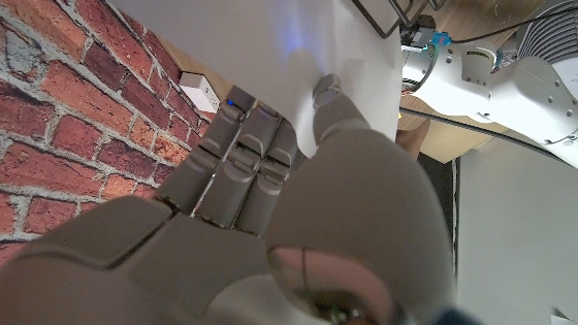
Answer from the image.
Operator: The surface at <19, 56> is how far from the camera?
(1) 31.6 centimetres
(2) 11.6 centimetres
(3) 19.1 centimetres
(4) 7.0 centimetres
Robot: (1) 31.6 centimetres
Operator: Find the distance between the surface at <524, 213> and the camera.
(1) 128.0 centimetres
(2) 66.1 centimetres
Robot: (1) 128.0 centimetres
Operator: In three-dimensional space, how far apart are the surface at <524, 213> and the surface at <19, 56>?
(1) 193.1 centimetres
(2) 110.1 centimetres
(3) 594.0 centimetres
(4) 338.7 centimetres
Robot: (1) 193.1 centimetres
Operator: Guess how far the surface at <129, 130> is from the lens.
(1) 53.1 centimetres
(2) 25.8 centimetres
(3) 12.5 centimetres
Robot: (1) 53.1 centimetres
